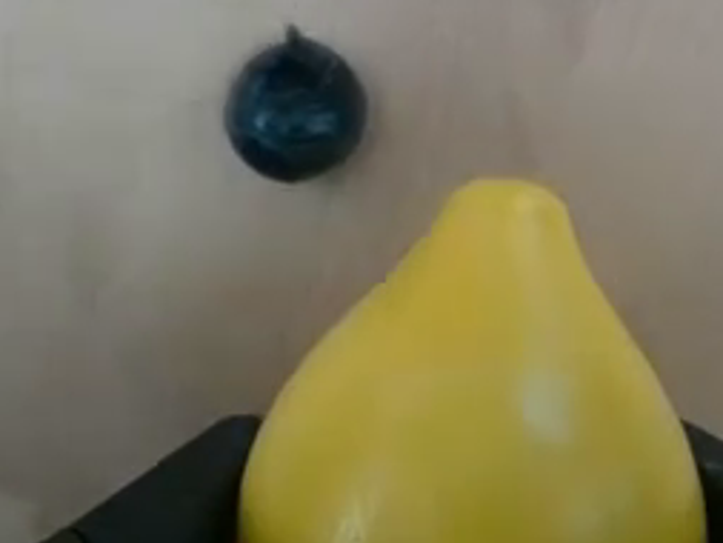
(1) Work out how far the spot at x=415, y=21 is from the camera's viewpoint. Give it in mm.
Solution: 104 millimeters
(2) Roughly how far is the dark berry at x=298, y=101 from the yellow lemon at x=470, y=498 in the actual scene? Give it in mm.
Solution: 46 millimeters
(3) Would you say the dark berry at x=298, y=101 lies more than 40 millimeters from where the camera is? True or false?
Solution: True
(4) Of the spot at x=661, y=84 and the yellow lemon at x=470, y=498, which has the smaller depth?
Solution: The yellow lemon at x=470, y=498
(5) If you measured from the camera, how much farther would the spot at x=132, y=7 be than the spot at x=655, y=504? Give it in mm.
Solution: 27 millimeters
